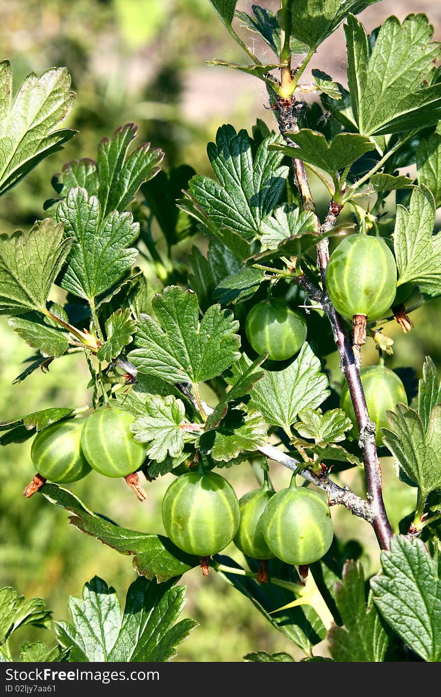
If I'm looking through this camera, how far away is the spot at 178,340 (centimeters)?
24.3 centimeters
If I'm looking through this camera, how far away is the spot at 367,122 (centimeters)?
23.1 centimeters
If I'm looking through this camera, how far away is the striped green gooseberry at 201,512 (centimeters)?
22.9 centimeters
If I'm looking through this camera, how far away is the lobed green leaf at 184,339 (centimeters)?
24.3 centimeters
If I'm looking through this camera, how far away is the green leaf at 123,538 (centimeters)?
24.5 centimeters
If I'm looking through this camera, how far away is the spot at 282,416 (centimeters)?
25.7 centimeters
